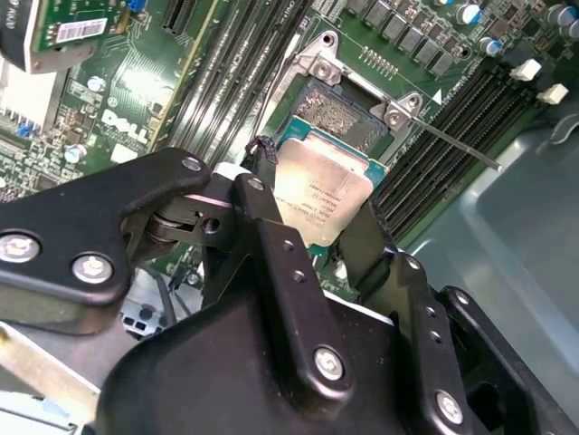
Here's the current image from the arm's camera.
The 3D distance between the cpu at (321,195) and the surface at (100,184) comes to 9.0 cm.
The 3D distance between the surface at (536,20) and the surface at (238,186) comes to 17.0 cm.
The 3D distance between the surface at (366,294) and the surface at (261,328) comes to 6.6 cm.
The 3D distance between the surface at (61,322) and the surface at (472,50) comes to 20.3 cm.
Seen from the camera, the cpu at (321,195) lies at a depth of 15.2 cm.
